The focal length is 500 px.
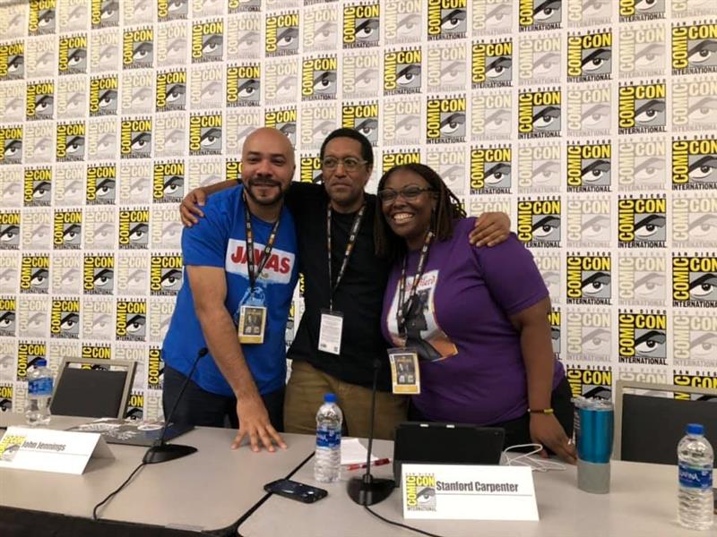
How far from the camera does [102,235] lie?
10.6 feet

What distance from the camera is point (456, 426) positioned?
1.15 metres

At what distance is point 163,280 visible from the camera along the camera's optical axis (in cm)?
309

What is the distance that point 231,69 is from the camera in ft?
9.96

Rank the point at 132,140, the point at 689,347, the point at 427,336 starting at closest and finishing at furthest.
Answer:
the point at 427,336
the point at 689,347
the point at 132,140

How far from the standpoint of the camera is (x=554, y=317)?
258cm

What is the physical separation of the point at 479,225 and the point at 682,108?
1.61 meters

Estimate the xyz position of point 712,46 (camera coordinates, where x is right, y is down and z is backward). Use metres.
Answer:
(1.74, -1.09, -2.44)

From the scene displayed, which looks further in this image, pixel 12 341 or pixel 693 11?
pixel 12 341

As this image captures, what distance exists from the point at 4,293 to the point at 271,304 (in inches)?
102

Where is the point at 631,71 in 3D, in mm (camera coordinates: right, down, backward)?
(1385, -1003, -2525)

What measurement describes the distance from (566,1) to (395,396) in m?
2.23

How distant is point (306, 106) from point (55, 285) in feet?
6.72

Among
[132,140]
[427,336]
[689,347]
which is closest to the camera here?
[427,336]

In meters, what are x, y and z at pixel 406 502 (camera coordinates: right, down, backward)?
(0.10, 0.50, -1.06)

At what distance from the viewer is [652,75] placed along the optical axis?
8.21 feet

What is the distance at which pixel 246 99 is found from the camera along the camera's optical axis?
3012mm

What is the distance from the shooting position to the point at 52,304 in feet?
10.8

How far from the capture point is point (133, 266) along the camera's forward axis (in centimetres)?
315

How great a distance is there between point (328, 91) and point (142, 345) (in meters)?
1.92

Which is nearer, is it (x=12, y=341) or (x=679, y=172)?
(x=679, y=172)

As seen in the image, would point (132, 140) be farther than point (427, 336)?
Yes

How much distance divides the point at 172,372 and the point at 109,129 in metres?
2.10
